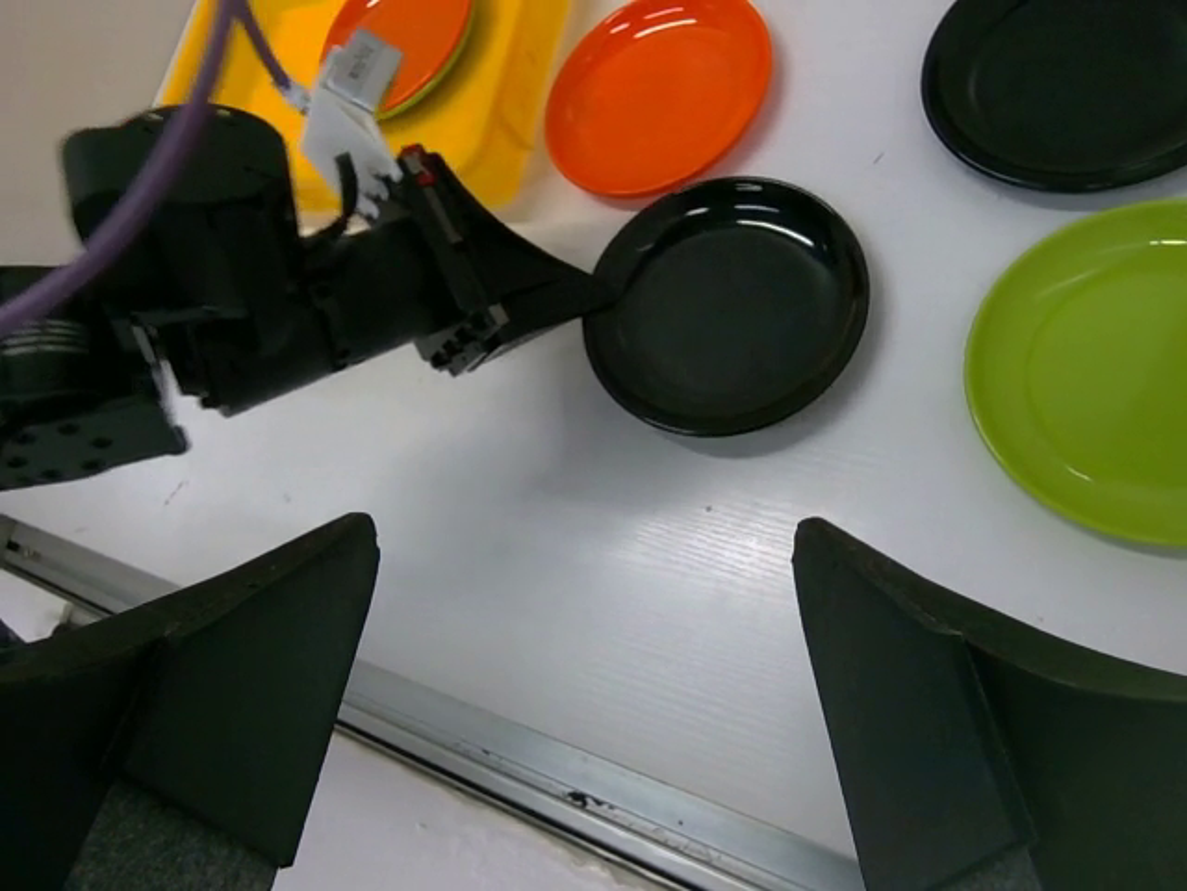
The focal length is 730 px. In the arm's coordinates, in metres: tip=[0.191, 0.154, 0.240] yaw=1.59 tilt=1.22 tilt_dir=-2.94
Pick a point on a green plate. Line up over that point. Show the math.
Green plate: pixel (1078, 342)
Where the gripper would land: (815, 613)
Error right in the image: about 0.126 m
Error up in the image: about 0.114 m
Image right, in the arm's axes = (cos(yaw), sin(yaw)) = (cos(1.59), sin(1.59)) = (-0.019, 1.000)
Image up, in the arm's axes = (-sin(yaw), cos(yaw)) = (-1.000, -0.019)
Move = error right * image right + error up * image up = 0.126 * (-0.019, 1.000) + 0.114 * (-1.000, -0.019) = (-0.116, 0.124) m
New position = tip + move = (0.191, 0.154) + (-0.116, 0.124) = (0.075, 0.278) m
Distance to move = sqrt((-0.116)^2 + 0.124^2) = 0.170 m
Lined up already (within 0.02 m)? 0.170 >= 0.02, so no
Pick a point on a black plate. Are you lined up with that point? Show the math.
Black plate: pixel (735, 323)
Where the gripper would land: (815, 613)
Error right in the image: about -0.028 m
Error up in the image: about 0.153 m
Image right, in the arm's axes = (cos(yaw), sin(yaw)) = (cos(1.59), sin(1.59)) = (-0.019, 1.000)
Image up, in the arm's axes = (-sin(yaw), cos(yaw)) = (-1.000, -0.019)
Move = error right * image right + error up * image up = -0.028 * (-0.019, 1.000) + 0.153 * (-1.000, -0.019) = (-0.152, -0.031) m
New position = tip + move = (0.191, 0.154) + (-0.152, -0.031) = (0.039, 0.123) m
Distance to move = sqrt((-0.152)^2 + (-0.031)^2) = 0.155 m
Lined up (within 0.02 m)? 0.155 >= 0.02, so no
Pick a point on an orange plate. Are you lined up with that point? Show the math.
Orange plate: pixel (657, 93)
Where the gripper would land: (815, 613)
Error right in the image: about -0.070 m
Error up in the image: about 0.325 m
Image right, in the arm's axes = (cos(yaw), sin(yaw)) = (cos(1.59), sin(1.59)) = (-0.019, 1.000)
Image up, in the arm's axes = (-sin(yaw), cos(yaw)) = (-1.000, -0.019)
Move = error right * image right + error up * image up = -0.070 * (-0.019, 1.000) + 0.325 * (-1.000, -0.019) = (-0.324, -0.076) m
New position = tip + move = (0.191, 0.154) + (-0.324, -0.076) = (-0.133, 0.078) m
Distance to move = sqrt((-0.324)^2 + (-0.076)^2) = 0.333 m
Lined up (within 0.02 m)? 0.333 >= 0.02, so no
